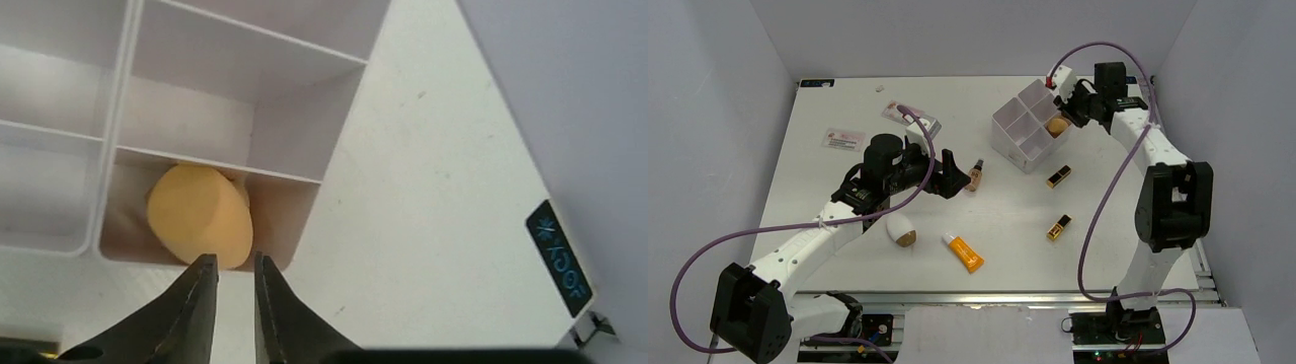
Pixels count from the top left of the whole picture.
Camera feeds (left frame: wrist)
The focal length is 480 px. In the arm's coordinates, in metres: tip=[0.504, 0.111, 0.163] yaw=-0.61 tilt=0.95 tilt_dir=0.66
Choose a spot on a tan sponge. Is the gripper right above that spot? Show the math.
Tan sponge: pixel (201, 213)
Spot straight below the gripper: (185, 253)
Error right in the picture ≈ 0.005 m
Error up in the picture ≈ 0.017 m
Picture right, in the arm's axes = (cos(yaw), sin(yaw)) = (cos(-0.61), sin(-0.61)) = (0.820, -0.573)
Picture up, in the arm's axes = (-sin(yaw), cos(yaw)) = (0.573, 0.820)
Move = error right × picture right + error up × picture up = 0.005 × (0.820, -0.573) + 0.017 × (0.573, 0.820) = (0.014, 0.011) m
New position = tip + move = (0.504, 0.111) + (0.014, 0.011) = (0.518, 0.122) m
Distance to move = √(0.014² + 0.011²) = 0.018 m
Lined up (within 0.02 m)? 0.018 < 0.02, so yes
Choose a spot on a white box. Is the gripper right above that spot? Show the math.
White box: pixel (113, 116)
Spot straight below the gripper: (185, 253)
Error right in the picture ≈ -0.032 m
Error up in the picture ≈ 0.052 m
Picture right, in the arm's axes = (cos(yaw), sin(yaw)) = (cos(-0.61), sin(-0.61)) = (0.820, -0.573)
Picture up, in the arm's axes = (-sin(yaw), cos(yaw)) = (0.573, 0.820)
Move = error right × picture right + error up × picture up = -0.032 × (0.820, -0.573) + 0.052 × (0.573, 0.820) = (0.004, 0.061) m
New position = tip + move = (0.504, 0.111) + (0.004, 0.061) = (0.508, 0.172) m
Distance to move = √(0.004² + 0.061²) = 0.061 m
Lined up (within 0.02 m)? 0.061 ≥ 0.02, so no
